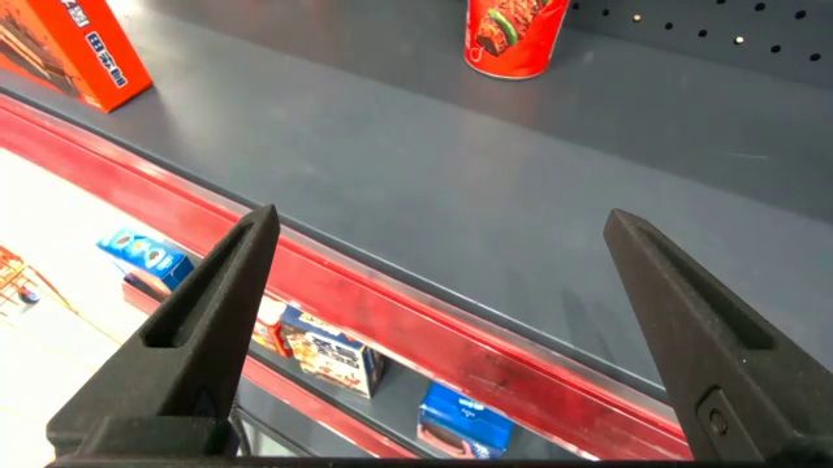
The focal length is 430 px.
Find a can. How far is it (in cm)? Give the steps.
Position in the image: (513, 26)
Endpoints: (465, 39), (555, 39)
Size in the image = 555 - 465 = 90 px
Real size ≈ 6.7 cm
Distance from the camera = focal length · real size / size in the image = 430 · 6.7 / 90 = 32.0 cm
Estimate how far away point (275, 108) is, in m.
0.307
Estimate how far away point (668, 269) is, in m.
0.097
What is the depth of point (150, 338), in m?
0.078
